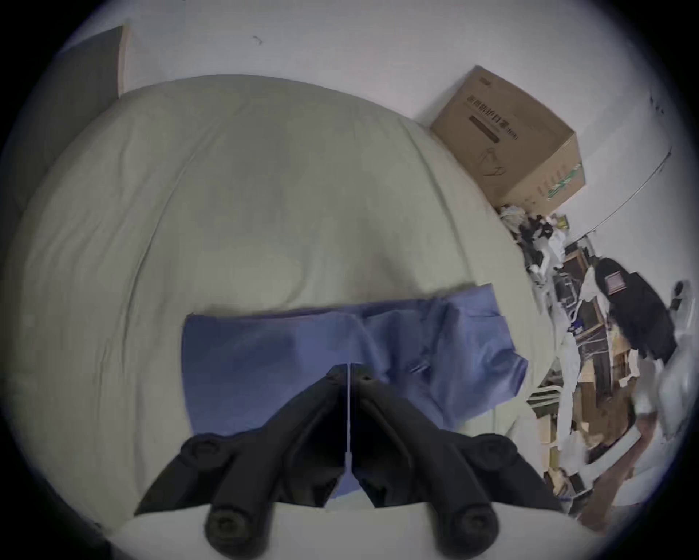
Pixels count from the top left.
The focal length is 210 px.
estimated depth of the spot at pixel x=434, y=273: 30 centimeters
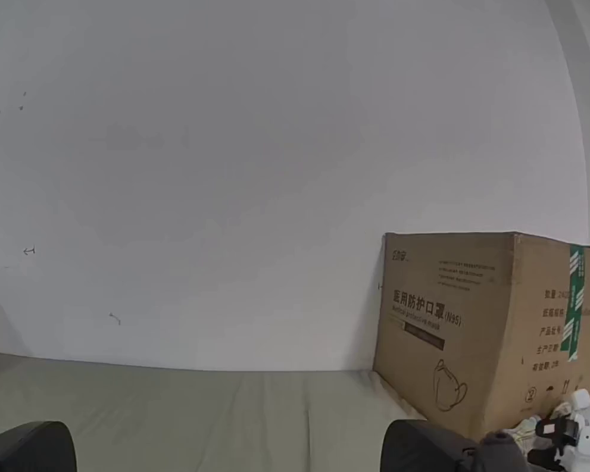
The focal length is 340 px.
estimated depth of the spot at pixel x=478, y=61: 130 centimeters
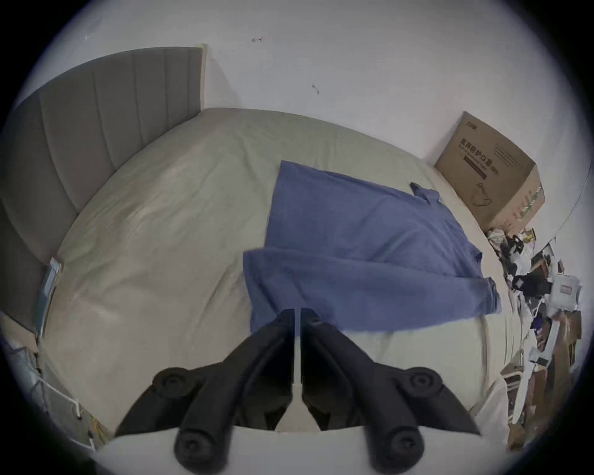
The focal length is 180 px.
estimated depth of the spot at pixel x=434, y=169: 87 centimeters
